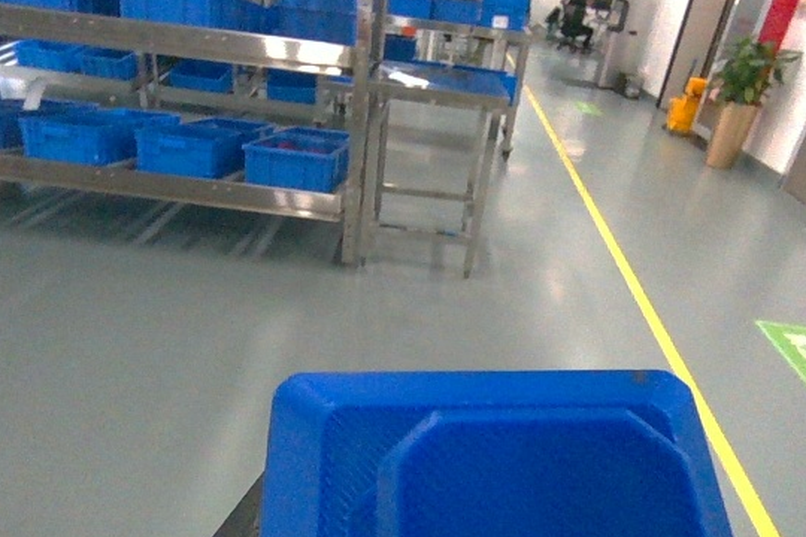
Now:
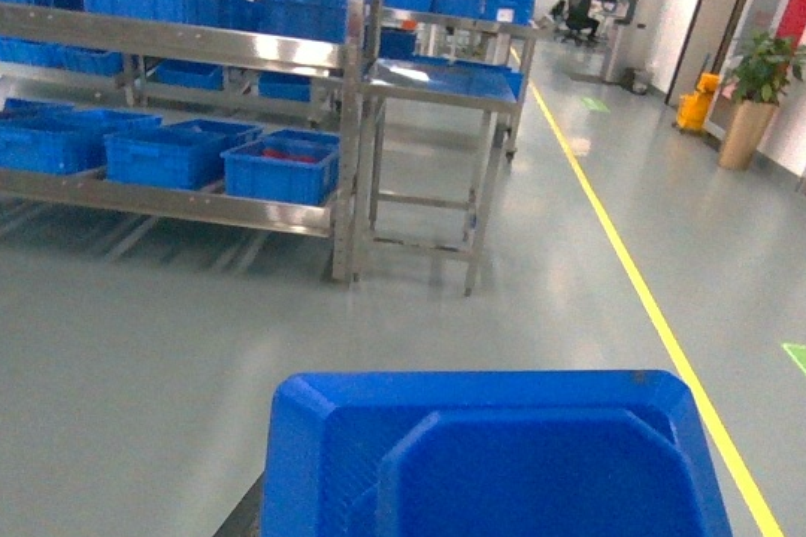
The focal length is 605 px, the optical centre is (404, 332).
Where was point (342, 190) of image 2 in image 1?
[350, 180]
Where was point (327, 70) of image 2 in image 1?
[339, 69]
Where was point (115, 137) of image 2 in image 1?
[145, 132]
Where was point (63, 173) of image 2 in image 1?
[97, 164]
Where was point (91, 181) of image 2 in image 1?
[123, 171]
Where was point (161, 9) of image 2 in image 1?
[191, 15]
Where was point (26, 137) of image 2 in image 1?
[64, 131]
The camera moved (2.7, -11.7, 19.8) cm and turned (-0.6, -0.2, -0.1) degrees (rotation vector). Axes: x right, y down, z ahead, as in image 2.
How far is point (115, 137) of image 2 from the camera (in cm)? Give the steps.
Match in image 1: (145, 132)
Lens distortion: small
Without the rotation = (145, 132) rotated by (0.6, 0.2, 0.1) degrees = (147, 125)
Disparity in x = 147 - 115 = 32 px
Pixels from centre = 147 - 404 = -257 px
Depth = (focal length * move right - pixels from centre * move ahead) / disparity = (605 * 2.7 - (-257) * 19.8) / 32 = (1633.5 - (-5088.6)) / 32 = 6722.1 / 32 = 210.1 cm
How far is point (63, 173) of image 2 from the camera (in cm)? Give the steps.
Match in image 1: (97, 164)
Lens distortion: small
Without the rotation = (97, 164) rotated by (0.6, 0.2, 0.1) degrees = (99, 157)
Disparity in x = 99 - 63 = 36 px
Pixels from centre = 99 - 404 = -305 px
Depth = (focal length * move right - pixels from centre * move ahead) / disparity = (605 * 2.7 - (-305) * 19.8) / 36 = (1633.5 - (-6039)) / 36 = 7672.5 / 36 = 213.1 cm
